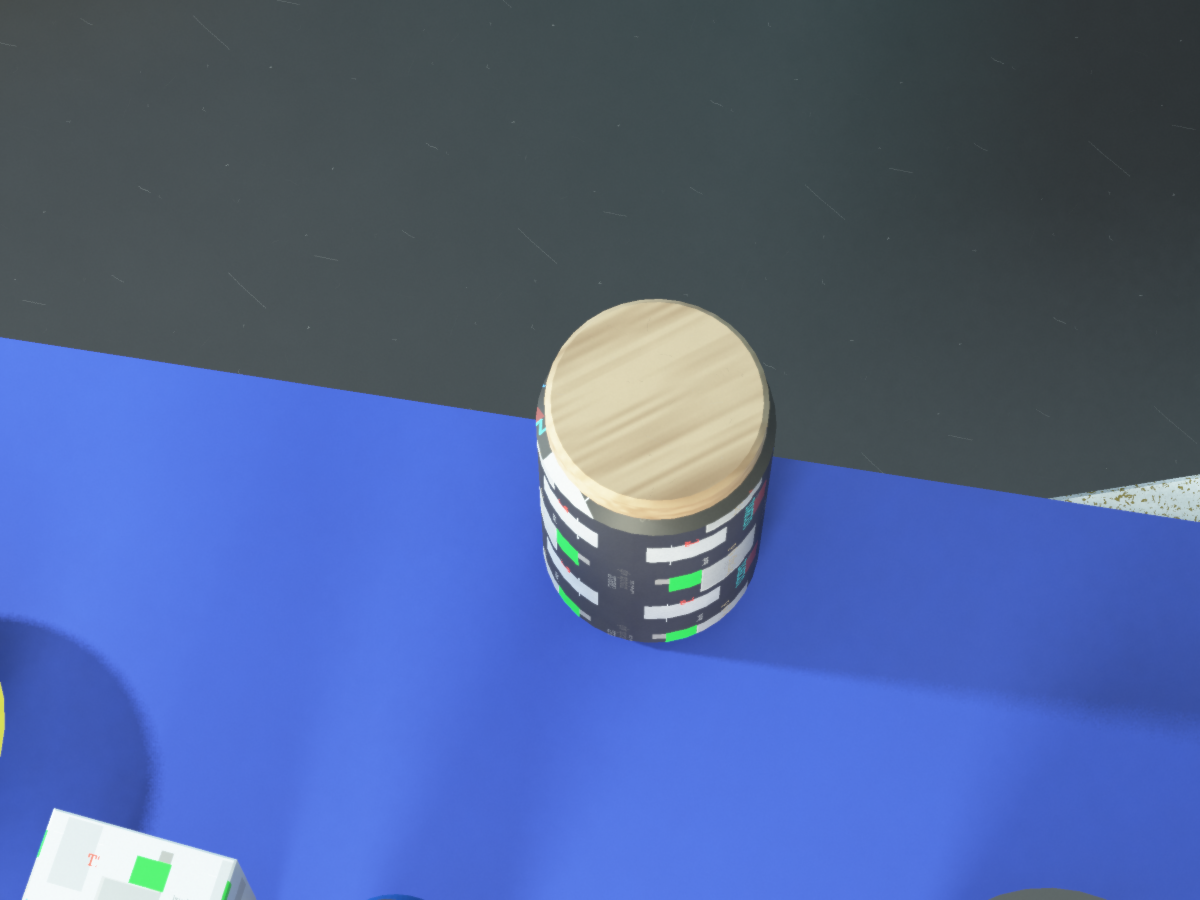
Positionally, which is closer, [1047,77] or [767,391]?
[767,391]

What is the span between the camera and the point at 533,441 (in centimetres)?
117.7

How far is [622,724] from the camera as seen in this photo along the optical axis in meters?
1.138

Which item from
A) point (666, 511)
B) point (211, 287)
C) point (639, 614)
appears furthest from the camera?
point (211, 287)

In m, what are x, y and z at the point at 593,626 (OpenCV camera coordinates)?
(-0.002, 0.065, 1.144)

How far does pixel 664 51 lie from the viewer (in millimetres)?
2063

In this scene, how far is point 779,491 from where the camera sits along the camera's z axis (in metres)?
1.170

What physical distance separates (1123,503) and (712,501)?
0.218 m

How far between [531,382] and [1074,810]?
0.897m

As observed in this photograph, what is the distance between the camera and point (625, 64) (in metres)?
2.059

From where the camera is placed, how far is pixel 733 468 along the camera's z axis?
1.016 m

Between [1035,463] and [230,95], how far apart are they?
22.91 inches

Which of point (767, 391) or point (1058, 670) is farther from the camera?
point (1058, 670)

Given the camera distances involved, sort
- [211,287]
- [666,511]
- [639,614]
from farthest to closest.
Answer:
1. [211,287]
2. [639,614]
3. [666,511]

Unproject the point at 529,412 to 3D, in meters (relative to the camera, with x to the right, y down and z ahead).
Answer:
(-0.045, -0.024, 1.972)

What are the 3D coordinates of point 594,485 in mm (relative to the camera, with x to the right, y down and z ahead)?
(-2, 12, 1015)

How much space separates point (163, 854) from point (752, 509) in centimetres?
22.9

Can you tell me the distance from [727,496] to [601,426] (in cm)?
4.9

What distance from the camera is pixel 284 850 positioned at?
112.1 cm

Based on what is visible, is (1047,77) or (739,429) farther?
(1047,77)

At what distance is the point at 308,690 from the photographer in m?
1.143

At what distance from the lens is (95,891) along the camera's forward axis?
100.3 cm

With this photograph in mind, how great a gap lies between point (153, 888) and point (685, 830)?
0.699 ft
